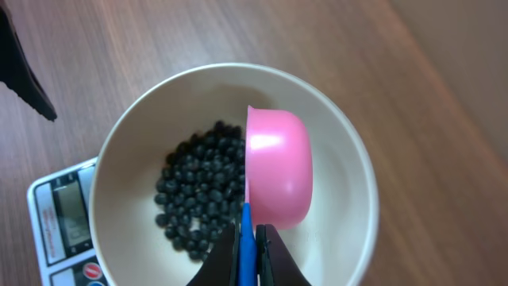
Query: If this photo were rotated 180 degrees, would the display end up left of centre?
Result: No
Query: If fog creeps into the image from the bottom edge, which of the red button located at [92, 272] or the display is swallowed first?
Result: The red button
Query: Which side of the image is free of the display, right or left?
Result: Right
